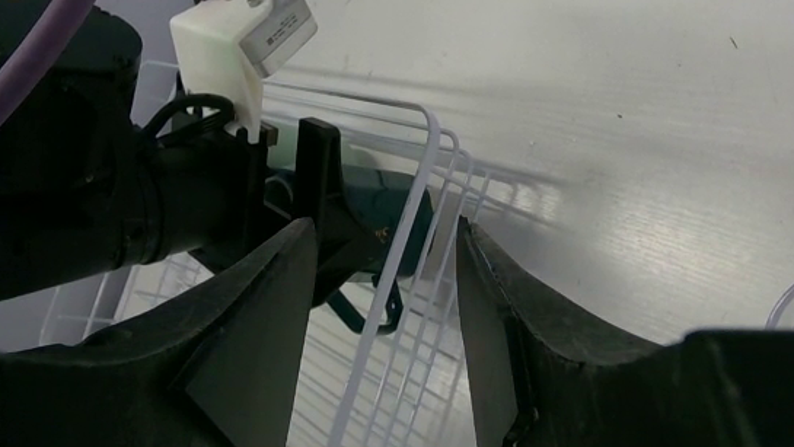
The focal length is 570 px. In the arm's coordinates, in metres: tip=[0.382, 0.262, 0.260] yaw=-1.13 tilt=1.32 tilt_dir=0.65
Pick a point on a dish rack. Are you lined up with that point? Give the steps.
Dish rack: at (373, 395)
Spot straight below the gripper: (663, 317)
Offset right in the picture ≈ -0.219 m
Offset up in the picture ≈ -0.044 m
Picture right, in the arm's axes = (cos(yaw), sin(yaw)) = (cos(-1.13), sin(-1.13)) = (0.427, -0.904)
Picture up, in the arm's axes = (-sin(yaw), cos(yaw)) = (0.904, 0.427)
Move = offset right × picture right + offset up × picture up = -0.219 × (0.427, -0.904) + (-0.044) × (0.904, 0.427) = (-0.133, 0.179) m
Target = tip + move = (0.382, 0.262) + (-0.133, 0.179) = (0.249, 0.441) m
Distance to move = √((-0.133)² + 0.179²) = 0.223 m
Lined up (within 0.02 m)? 0.223 ≥ 0.02, so no
